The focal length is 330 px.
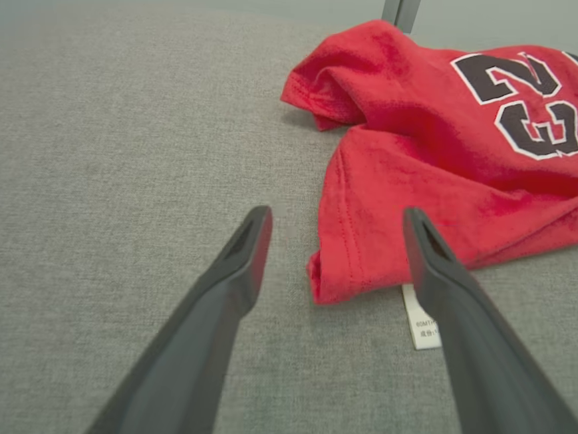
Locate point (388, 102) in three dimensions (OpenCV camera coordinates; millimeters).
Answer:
(59, -68, 183)

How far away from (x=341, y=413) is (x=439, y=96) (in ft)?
0.57

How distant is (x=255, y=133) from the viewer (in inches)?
8.93

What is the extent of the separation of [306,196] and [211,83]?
0.14 metres

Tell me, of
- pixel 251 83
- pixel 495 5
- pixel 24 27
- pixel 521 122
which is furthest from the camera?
pixel 495 5

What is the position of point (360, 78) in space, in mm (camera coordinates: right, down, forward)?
(46, -89, 198)

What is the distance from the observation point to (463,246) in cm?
14.8

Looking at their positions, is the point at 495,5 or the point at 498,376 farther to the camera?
the point at 495,5

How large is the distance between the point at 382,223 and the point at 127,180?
0.15 meters

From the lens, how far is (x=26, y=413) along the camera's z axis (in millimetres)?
135

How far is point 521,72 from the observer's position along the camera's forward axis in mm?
199

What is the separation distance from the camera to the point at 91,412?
0.449 feet

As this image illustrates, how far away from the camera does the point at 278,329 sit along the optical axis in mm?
156

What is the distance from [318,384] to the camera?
5.78 inches

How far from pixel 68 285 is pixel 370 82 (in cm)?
19.5

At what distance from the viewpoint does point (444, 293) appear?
73 millimetres

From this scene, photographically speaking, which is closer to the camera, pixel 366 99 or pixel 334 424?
pixel 334 424

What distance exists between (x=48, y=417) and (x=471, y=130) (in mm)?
238

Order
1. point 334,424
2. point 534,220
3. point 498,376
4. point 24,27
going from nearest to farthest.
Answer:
point 498,376, point 334,424, point 534,220, point 24,27

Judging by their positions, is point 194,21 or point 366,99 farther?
point 194,21

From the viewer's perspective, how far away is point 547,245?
16.8cm

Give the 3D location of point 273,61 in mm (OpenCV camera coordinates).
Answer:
(-15, -145, 296)

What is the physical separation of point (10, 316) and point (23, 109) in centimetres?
15.8
